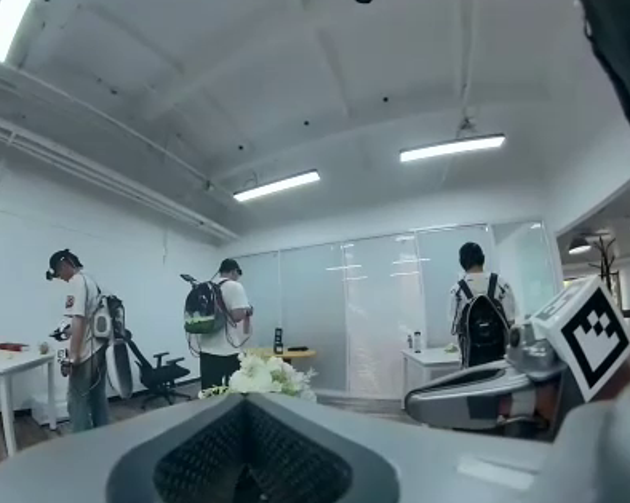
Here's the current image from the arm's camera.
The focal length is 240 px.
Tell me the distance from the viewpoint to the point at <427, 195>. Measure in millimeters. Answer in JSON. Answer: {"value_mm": 3962}
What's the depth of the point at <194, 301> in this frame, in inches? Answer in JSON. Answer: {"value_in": 67.0}
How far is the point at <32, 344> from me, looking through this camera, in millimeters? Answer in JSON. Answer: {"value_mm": 1232}
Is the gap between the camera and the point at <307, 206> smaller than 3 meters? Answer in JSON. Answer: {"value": false}
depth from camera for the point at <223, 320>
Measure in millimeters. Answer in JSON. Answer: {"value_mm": 1730}
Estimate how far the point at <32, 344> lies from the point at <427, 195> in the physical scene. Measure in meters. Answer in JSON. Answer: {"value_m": 5.660}
